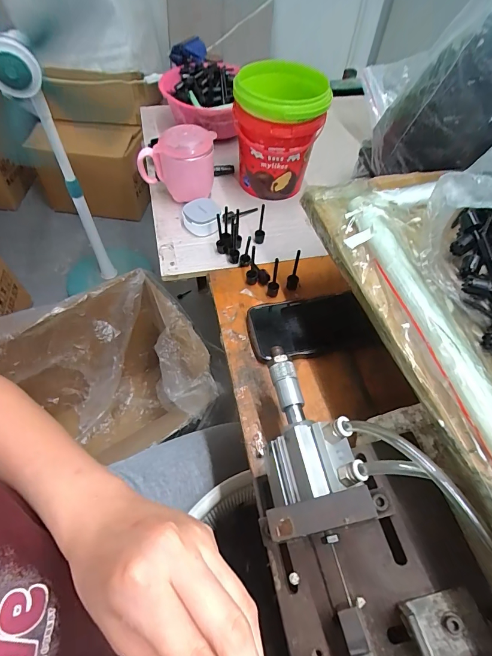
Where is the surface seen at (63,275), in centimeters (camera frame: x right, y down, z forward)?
(-74.0, -21.3, 141.8)

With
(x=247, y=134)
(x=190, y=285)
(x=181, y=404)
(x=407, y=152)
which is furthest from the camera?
(x=190, y=285)

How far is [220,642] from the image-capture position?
14.9 cm

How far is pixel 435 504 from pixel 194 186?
48.5 centimetres

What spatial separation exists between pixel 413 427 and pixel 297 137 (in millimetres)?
400

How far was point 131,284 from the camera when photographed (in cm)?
82.2

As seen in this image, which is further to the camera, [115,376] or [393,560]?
[115,376]

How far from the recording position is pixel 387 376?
0.403 metres

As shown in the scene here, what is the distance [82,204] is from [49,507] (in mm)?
1073

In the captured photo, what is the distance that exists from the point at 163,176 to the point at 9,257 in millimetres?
1273

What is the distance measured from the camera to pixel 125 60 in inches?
49.51

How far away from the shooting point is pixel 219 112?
602 mm

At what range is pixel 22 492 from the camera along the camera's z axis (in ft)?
0.731

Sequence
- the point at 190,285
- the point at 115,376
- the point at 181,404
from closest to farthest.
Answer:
the point at 181,404
the point at 115,376
the point at 190,285

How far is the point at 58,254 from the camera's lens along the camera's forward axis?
1.451 meters

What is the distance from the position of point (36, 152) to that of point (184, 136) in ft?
3.847

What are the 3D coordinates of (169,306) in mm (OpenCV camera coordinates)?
(-170, -47, 776)

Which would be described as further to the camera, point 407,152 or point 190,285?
point 190,285

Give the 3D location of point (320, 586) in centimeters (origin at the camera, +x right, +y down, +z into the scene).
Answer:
(5.7, 19.7, 26.6)

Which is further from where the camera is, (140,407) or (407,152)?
(140,407)

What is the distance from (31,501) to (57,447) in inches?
1.50

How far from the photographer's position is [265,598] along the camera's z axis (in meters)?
0.453

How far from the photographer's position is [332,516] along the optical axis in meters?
0.226
